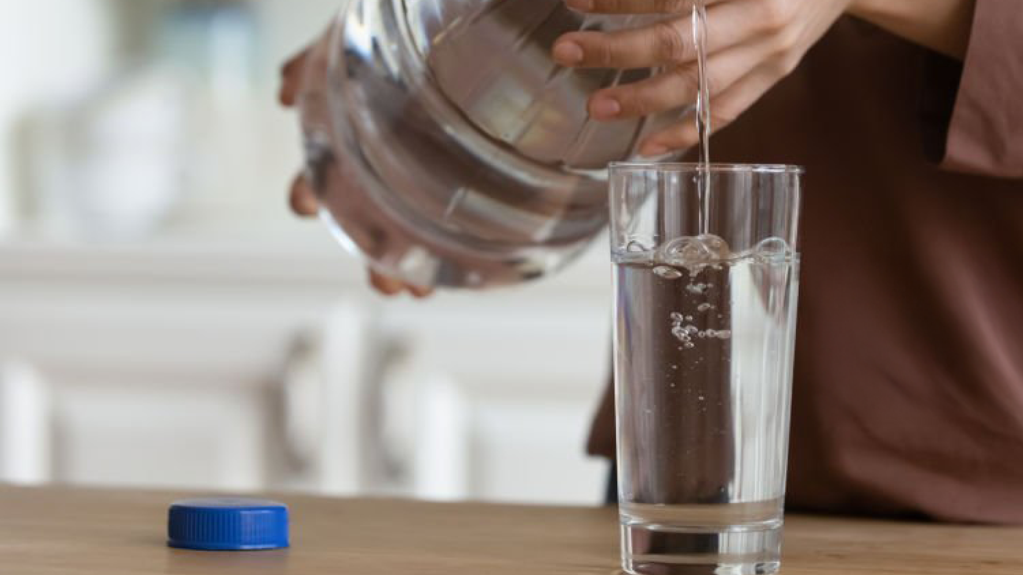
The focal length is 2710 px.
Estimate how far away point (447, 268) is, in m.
1.406
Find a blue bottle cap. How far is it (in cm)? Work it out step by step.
Position in the image: (229, 523)
Opposite edges: (169, 523), (289, 525)
Size in the image = √((289 - 169)² + (525 - 523)²) = 120 px
True size ≈ 5.0 cm
Distance from the camera = focal length × true size / size in the image = 2710 × 5.0 / 120 = 112.9 cm
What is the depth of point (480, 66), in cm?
127.8
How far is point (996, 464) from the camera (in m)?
1.320
